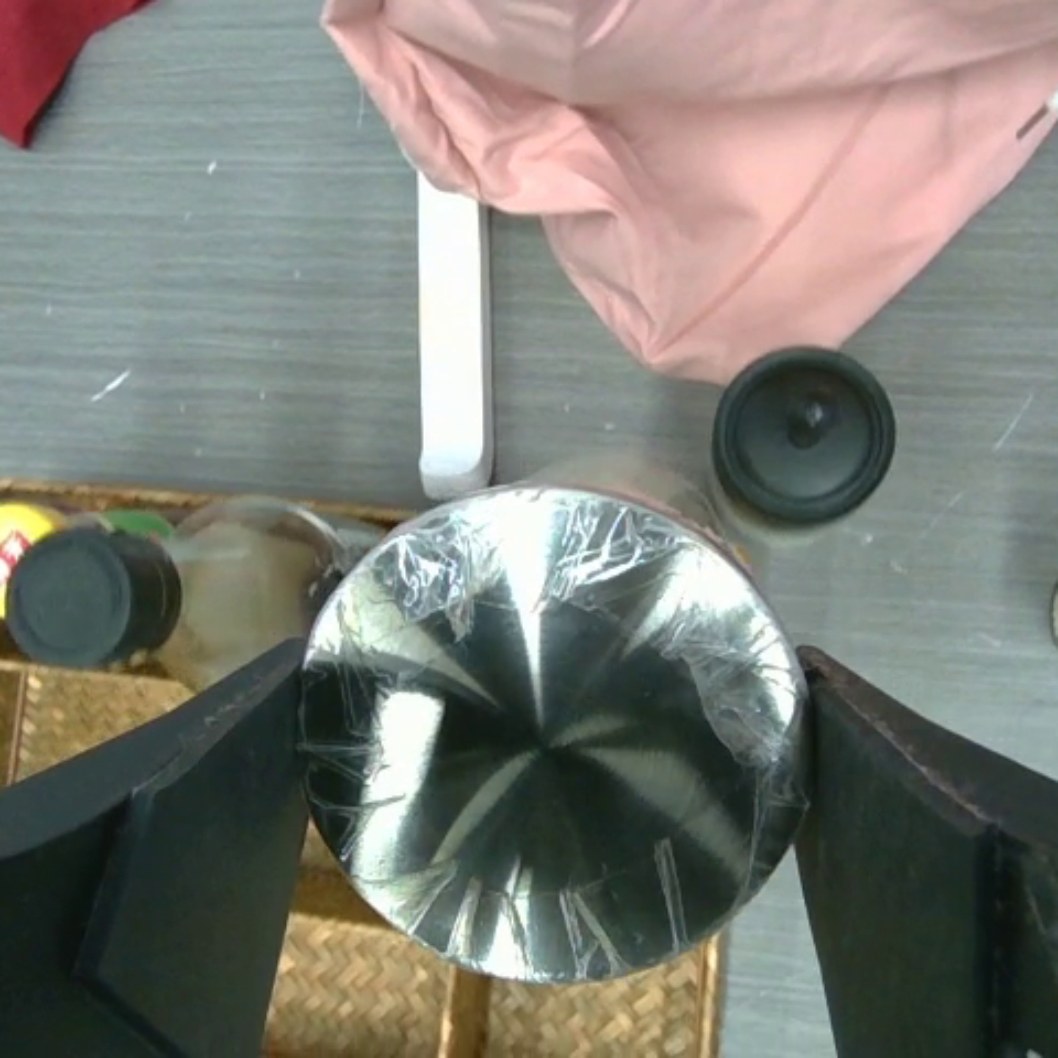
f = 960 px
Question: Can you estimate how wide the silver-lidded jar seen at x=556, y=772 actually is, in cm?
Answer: Probably around 6.6 cm.

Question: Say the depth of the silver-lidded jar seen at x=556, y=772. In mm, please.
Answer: 121 mm.

